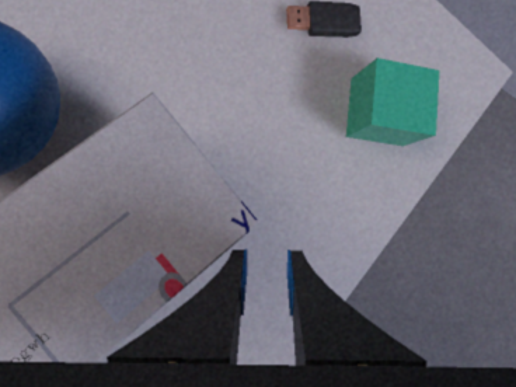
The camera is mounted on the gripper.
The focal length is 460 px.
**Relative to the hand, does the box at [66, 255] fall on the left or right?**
That's left.

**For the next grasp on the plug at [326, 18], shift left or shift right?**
Right, judging by the image.

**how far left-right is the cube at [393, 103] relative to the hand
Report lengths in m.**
Best guess: 0.061 meters right.

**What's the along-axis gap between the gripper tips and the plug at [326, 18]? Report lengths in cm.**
About 13.0 centimeters along the axis.

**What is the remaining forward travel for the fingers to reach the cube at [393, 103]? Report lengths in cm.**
Roughly 8.9 centimeters.

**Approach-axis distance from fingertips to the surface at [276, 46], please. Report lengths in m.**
0.126 meters forward.

